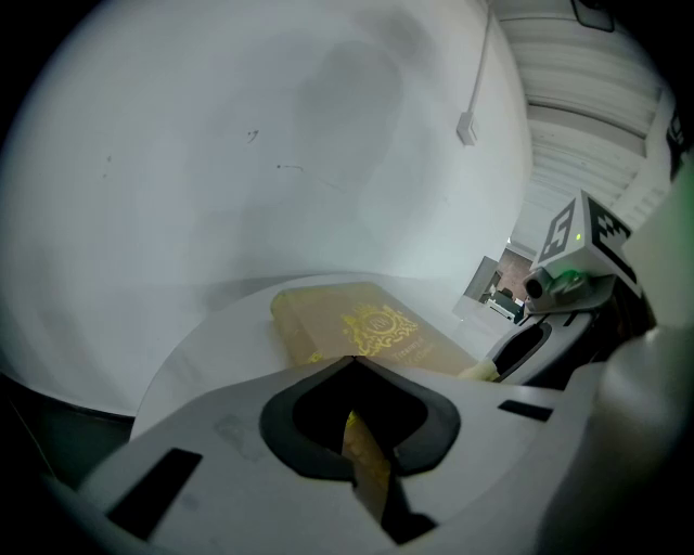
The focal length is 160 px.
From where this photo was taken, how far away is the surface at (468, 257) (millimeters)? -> 875 mm
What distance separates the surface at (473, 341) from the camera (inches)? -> 13.1 in
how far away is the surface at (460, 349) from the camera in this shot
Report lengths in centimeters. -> 16.4 cm
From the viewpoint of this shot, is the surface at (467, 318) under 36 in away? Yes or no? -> yes
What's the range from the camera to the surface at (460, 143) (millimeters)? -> 396 mm
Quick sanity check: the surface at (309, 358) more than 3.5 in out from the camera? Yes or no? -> yes
